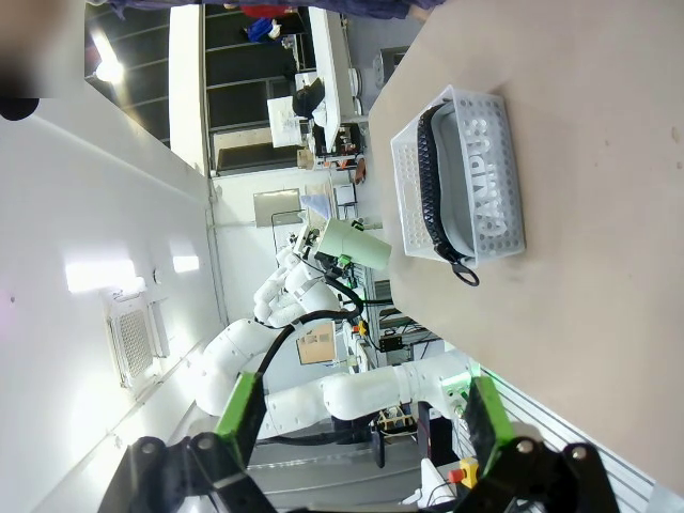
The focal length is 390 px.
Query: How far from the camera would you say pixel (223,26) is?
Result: 4.61 m.
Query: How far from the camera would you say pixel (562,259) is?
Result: 0.40 m.
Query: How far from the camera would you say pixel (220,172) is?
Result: 5.30 m.
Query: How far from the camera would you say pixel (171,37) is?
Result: 4.35 m.
